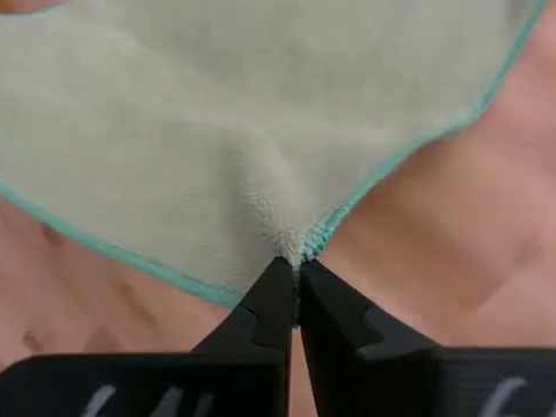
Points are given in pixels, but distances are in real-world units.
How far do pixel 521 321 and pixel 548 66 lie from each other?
169mm

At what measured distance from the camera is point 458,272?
0.866ft

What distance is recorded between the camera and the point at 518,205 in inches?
10.12

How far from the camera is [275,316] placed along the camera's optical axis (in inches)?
2.72

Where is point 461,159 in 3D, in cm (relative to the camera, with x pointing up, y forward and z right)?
(3.4, 26.5, 12.7)

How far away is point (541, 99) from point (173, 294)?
0.31 m

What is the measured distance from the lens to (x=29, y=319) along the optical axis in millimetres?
373

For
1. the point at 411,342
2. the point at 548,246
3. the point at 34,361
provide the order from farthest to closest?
the point at 548,246 → the point at 411,342 → the point at 34,361

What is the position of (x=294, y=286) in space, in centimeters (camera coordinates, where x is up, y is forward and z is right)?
(-1.8, 8.8, 0.4)

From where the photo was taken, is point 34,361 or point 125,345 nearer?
point 34,361

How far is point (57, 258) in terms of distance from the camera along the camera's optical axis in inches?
14.33

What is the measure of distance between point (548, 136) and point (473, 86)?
58 mm

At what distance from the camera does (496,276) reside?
0.26 meters

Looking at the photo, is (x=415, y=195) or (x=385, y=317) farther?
(x=415, y=195)

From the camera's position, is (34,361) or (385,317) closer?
(34,361)

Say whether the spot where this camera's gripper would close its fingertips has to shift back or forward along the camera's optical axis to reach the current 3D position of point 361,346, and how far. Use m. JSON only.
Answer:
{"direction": "back", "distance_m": 0.050}

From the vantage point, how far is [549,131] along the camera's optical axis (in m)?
0.25

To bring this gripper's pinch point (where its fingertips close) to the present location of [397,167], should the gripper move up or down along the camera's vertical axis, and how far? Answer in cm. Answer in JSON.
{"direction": "up", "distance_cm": 4.9}

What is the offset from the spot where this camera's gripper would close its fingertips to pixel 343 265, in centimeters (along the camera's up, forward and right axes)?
(-2.4, 17.6, 4.4)

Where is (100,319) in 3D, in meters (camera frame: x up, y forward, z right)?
(-0.105, 0.348, -0.169)

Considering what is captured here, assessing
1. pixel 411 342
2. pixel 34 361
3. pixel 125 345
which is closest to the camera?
pixel 34 361

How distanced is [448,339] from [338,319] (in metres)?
0.23

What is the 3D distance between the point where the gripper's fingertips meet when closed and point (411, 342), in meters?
0.05

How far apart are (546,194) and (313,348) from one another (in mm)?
243

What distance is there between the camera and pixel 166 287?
1.077ft

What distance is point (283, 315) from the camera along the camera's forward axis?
7.0 cm

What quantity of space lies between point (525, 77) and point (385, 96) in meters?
0.09
